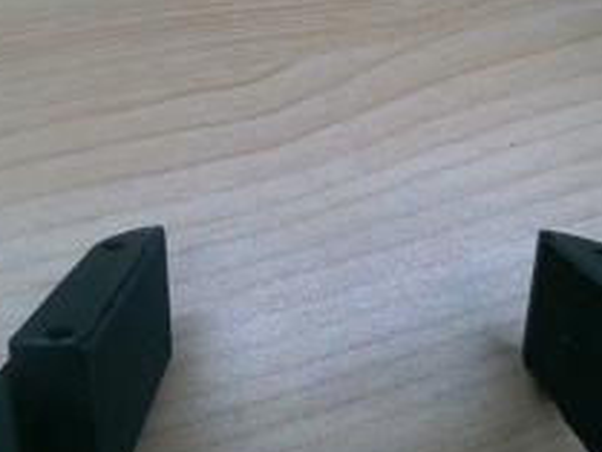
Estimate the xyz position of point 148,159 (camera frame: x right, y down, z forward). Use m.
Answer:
(-0.032, -0.014, 0.131)

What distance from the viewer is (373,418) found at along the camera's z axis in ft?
0.346

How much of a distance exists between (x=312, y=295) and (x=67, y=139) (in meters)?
0.063

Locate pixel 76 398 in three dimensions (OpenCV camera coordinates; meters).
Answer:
(-0.024, 0.018, 0.064)

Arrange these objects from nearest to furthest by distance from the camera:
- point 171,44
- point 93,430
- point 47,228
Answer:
point 93,430
point 47,228
point 171,44

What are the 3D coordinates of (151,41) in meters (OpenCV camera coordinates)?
(-0.035, -0.043, 0.147)

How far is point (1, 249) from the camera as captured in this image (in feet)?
0.393

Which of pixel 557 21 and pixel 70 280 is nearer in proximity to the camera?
pixel 70 280

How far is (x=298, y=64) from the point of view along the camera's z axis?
0.144m

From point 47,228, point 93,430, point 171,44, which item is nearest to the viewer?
point 93,430

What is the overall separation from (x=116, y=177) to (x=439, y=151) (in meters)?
0.068

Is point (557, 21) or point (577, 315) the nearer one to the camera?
point (577, 315)

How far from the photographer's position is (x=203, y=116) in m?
0.136

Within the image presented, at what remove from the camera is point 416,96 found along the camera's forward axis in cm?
14.0

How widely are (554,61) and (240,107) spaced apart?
0.073 metres

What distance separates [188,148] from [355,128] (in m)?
0.036

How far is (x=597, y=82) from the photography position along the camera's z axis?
5.64 inches

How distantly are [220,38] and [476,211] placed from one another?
0.234 ft

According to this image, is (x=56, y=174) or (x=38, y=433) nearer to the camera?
(x=38, y=433)

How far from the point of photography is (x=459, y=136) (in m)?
0.135

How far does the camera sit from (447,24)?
15.1cm

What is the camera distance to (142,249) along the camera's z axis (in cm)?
8.5

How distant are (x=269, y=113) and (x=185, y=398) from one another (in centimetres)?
6.3
